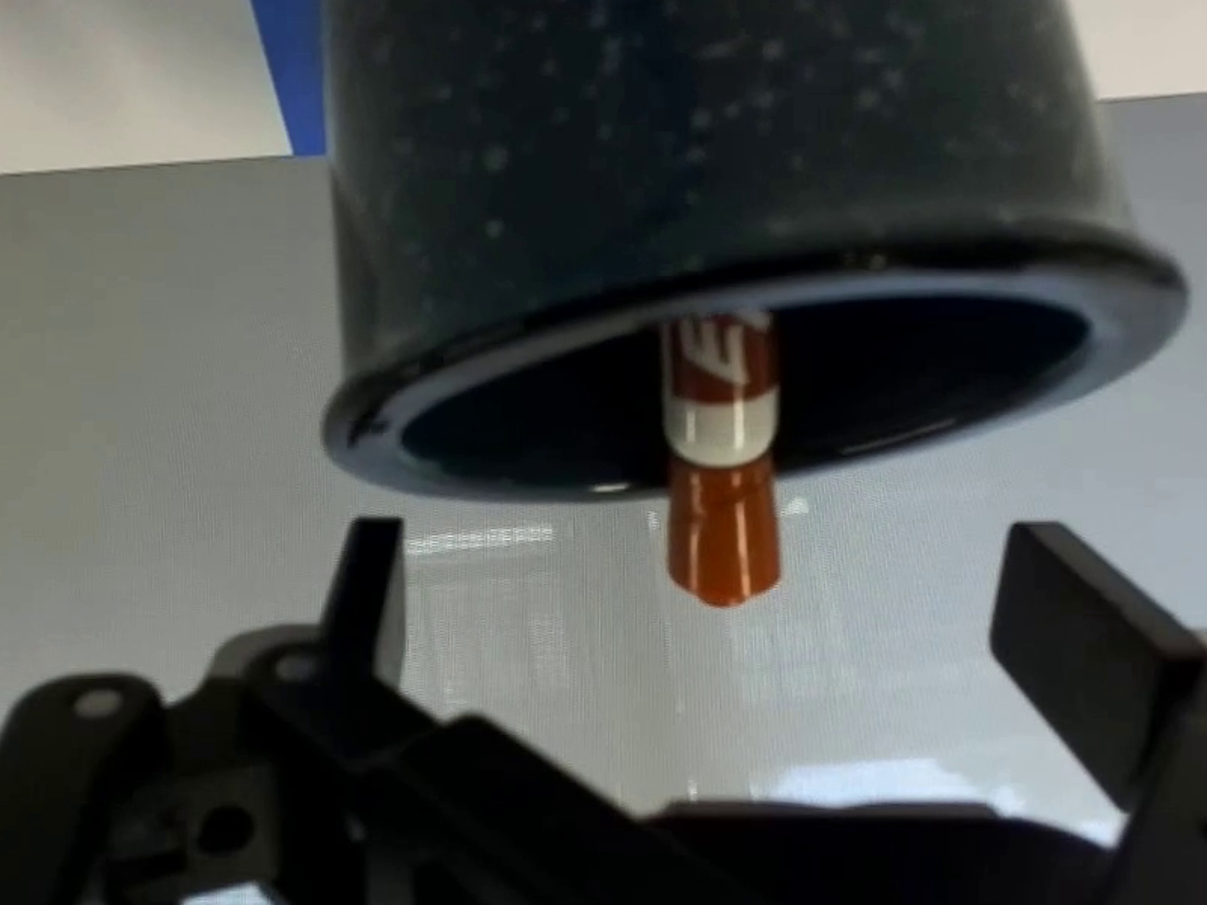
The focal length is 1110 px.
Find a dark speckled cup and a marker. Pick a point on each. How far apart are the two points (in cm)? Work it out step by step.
Dark speckled cup: at (721, 86), depth ≈ 9.9 cm
Marker: at (721, 522), depth ≈ 16.4 cm
Offset across the image ≈ 4.6 cm
Depth offset = 16.4 − 9.9 = 6.5 cm
Distance = √(offset across the image² + depth offset²) = √(4.6² + 6.5²) = 8.0 cm
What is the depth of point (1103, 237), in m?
0.10
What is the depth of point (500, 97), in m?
0.11
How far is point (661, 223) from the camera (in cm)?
9.6
